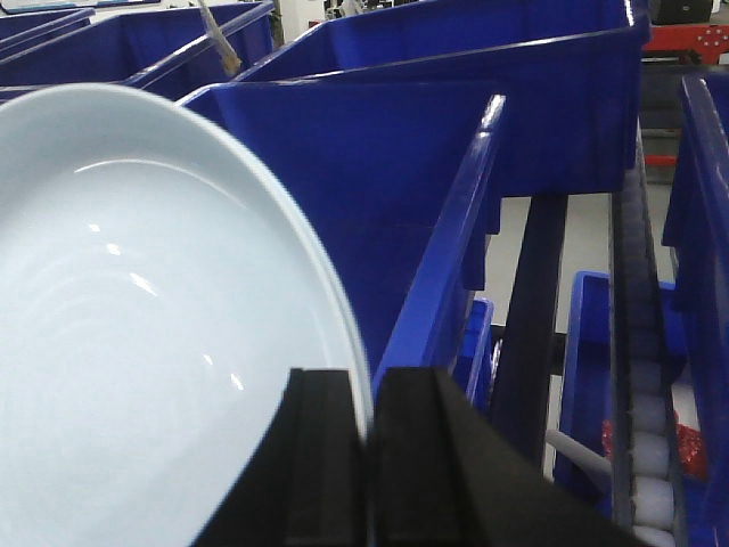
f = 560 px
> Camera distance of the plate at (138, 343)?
About 17.5 centimeters
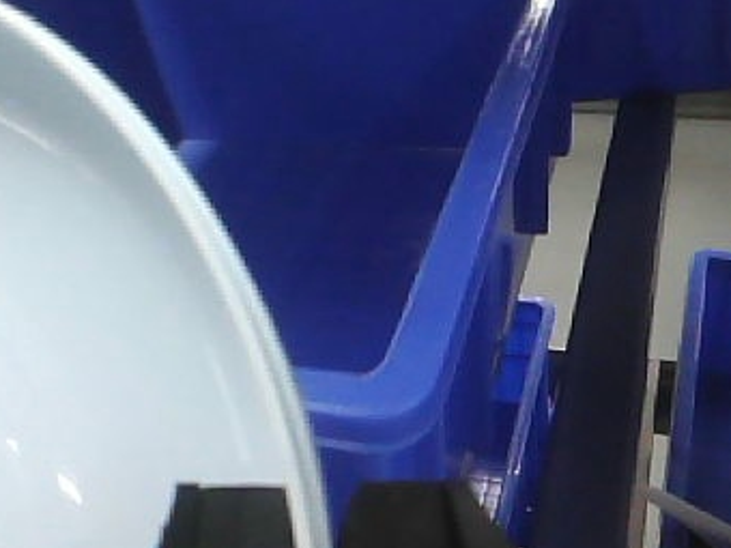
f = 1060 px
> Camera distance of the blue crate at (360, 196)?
About 75.0 centimeters
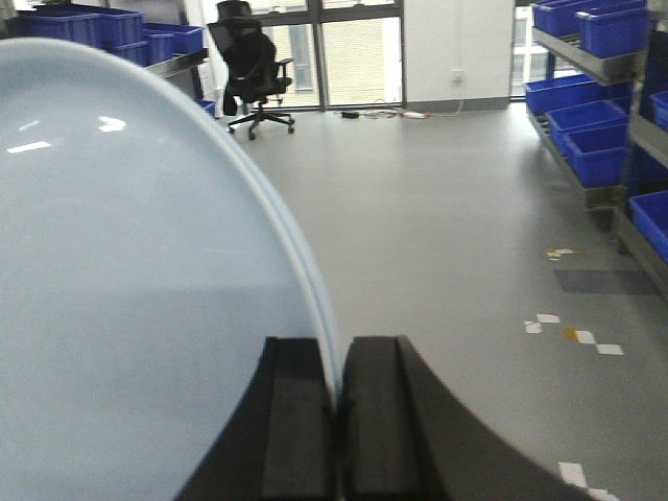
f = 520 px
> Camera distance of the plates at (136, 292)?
About 14.8 centimeters
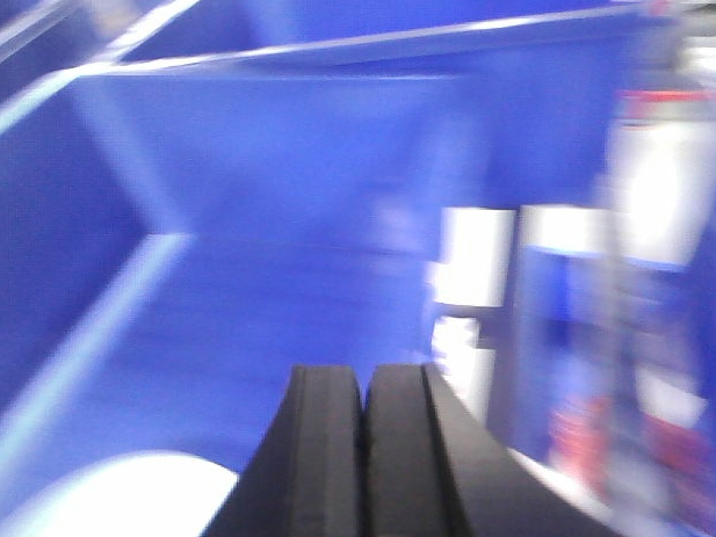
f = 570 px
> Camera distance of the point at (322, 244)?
About 54.2 centimeters
